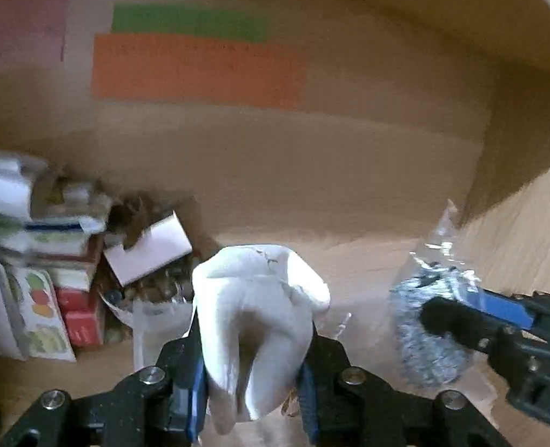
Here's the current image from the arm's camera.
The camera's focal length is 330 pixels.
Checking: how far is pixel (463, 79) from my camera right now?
37 cm.

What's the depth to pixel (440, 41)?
33 cm.

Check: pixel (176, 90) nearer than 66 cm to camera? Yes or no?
Yes.

